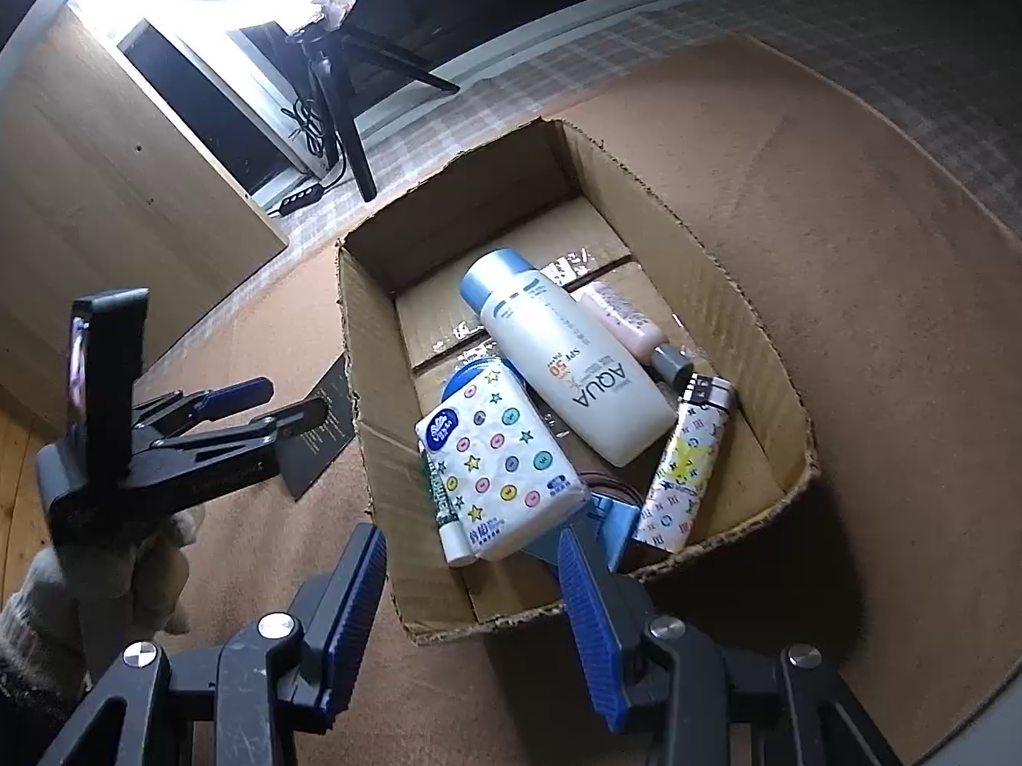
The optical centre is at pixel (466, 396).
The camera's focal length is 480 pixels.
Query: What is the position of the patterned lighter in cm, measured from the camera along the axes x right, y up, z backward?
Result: [9.3, -2.0, -18.8]
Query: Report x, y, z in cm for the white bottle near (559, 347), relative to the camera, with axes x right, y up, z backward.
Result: [4.3, 3.0, -22.2]
